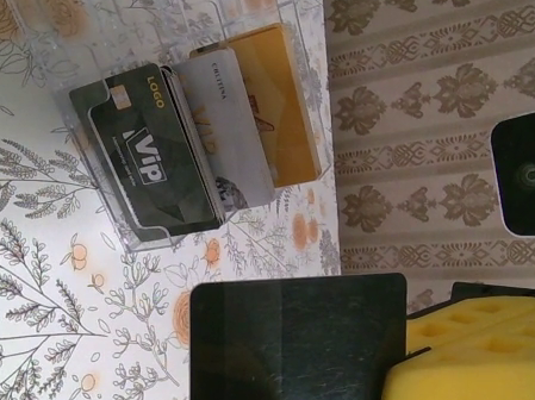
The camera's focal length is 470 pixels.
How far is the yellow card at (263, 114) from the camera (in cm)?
25.9
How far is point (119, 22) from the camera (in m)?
0.277
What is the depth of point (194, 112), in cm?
24.7
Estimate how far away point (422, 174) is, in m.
0.627
